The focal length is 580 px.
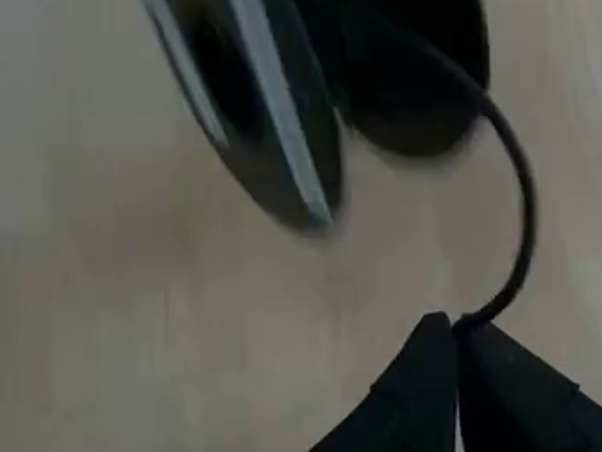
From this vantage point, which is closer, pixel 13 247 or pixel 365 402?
pixel 365 402

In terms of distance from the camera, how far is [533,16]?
0.229 m

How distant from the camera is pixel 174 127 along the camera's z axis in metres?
0.218

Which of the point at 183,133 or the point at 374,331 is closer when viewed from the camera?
the point at 374,331

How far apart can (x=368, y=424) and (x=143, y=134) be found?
0.173m

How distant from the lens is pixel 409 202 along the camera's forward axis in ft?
0.672

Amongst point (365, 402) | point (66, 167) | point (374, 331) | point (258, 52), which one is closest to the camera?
point (365, 402)

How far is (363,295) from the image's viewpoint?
19.5 cm

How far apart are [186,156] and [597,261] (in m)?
0.151

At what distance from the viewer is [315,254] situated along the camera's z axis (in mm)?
200

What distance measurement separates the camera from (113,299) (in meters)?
0.199

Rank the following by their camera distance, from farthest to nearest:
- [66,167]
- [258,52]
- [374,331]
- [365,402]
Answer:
[66,167], [374,331], [258,52], [365,402]

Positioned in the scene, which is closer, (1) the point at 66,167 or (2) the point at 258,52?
(2) the point at 258,52

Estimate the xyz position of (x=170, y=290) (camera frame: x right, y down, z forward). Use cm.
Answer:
(-4.1, 2.1, 19.9)

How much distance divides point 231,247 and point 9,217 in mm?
73

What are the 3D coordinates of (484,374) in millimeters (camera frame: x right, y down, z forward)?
(25, 20, 77)

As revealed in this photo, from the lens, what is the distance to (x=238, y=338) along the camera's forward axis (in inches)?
7.58

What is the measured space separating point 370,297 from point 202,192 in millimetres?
68

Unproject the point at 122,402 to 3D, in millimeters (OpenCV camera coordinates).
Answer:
(-54, 54, 188)

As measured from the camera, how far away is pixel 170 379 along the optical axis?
0.189 metres

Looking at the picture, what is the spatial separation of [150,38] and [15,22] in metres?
0.049

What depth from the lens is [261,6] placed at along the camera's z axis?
95 millimetres

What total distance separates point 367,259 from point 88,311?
0.091 m
